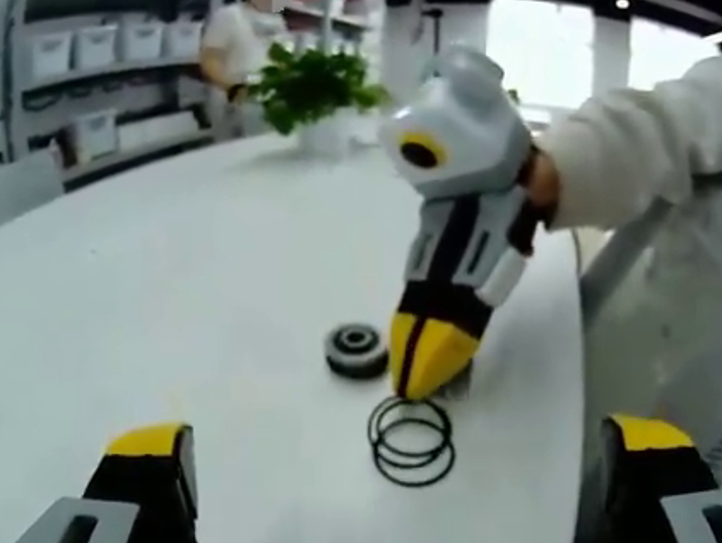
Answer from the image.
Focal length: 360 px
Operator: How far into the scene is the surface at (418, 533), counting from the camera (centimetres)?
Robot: 14 cm
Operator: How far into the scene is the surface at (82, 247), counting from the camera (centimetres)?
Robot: 44 cm
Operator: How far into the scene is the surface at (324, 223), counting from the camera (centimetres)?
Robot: 48 cm
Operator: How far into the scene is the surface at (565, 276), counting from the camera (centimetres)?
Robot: 35 cm
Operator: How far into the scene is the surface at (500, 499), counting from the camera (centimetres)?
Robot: 15 cm
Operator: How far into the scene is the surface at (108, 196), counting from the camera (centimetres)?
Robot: 71 cm
